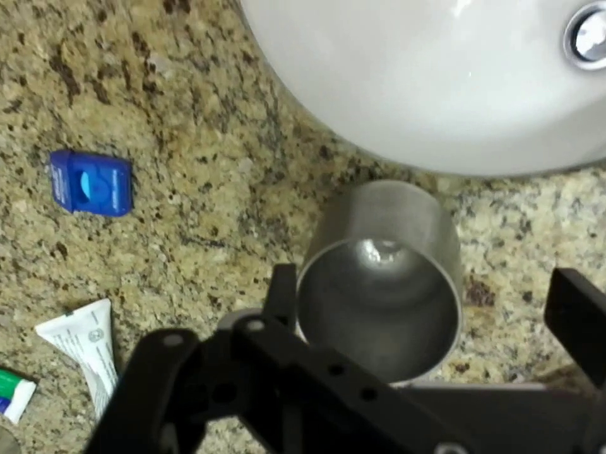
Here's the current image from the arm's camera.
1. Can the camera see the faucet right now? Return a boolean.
false
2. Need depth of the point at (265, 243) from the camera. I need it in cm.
33.6cm
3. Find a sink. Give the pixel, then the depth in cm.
(454, 94), 27.8cm
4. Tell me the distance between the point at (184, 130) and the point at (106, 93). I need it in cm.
5.8cm
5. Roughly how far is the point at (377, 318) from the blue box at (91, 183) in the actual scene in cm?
21.5cm
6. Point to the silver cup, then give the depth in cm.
(381, 277), 30.0cm
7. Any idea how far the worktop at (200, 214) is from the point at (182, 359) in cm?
24.6cm
